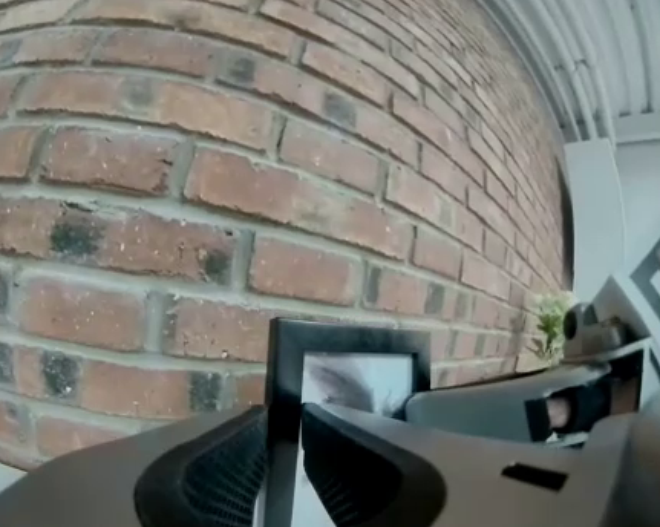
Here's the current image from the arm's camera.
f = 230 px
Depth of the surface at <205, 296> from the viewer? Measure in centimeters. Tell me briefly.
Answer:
The surface at <205, 296> lies at roughly 15.4 centimeters from the camera.
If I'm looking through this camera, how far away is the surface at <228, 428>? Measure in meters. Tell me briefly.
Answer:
The distance from the camera to the surface at <228, 428> is 0.066 meters.
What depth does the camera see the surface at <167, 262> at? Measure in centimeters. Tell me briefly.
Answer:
The surface at <167, 262> is at a depth of 14.0 centimeters.
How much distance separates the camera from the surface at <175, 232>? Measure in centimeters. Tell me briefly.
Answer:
From the lens, the surface at <175, 232> is about 14.4 centimeters away.
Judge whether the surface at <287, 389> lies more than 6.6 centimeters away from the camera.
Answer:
Yep.
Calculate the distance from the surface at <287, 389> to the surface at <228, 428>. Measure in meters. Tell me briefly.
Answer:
The Euclidean distance from the surface at <287, 389> to the surface at <228, 428> measures 0.038 meters.
